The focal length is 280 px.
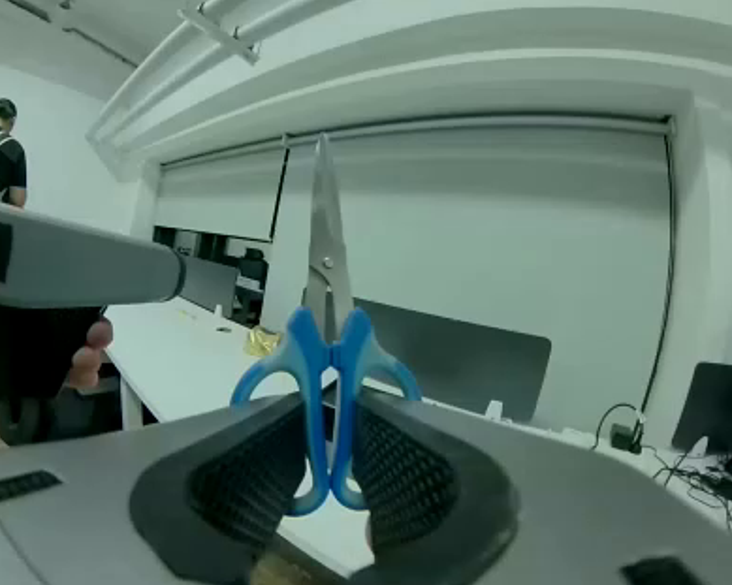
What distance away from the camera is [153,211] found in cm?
231.7

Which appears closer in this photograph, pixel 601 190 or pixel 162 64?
pixel 601 190

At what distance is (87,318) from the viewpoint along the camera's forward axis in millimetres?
95

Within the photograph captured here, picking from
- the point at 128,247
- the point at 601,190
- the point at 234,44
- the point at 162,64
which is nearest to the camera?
the point at 128,247

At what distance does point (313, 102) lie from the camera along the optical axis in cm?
114.9

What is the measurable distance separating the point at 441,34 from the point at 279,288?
141.2cm

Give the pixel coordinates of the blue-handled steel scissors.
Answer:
(328, 347)

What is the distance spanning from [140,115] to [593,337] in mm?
3190

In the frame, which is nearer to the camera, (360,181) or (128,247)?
(128,247)

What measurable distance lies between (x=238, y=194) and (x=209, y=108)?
25.80 inches

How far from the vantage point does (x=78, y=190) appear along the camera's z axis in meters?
2.031

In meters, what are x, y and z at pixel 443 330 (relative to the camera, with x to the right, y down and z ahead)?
(0.225, 0.111, 0.822)

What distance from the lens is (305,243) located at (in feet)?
4.654

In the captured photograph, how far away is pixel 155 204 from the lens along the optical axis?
91.29 inches

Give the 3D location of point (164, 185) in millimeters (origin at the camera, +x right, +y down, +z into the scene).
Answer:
(-1976, -1024, 2254)

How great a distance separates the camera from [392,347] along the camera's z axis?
0.896 metres

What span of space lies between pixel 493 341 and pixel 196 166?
2.448 metres

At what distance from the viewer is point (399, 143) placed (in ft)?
3.881
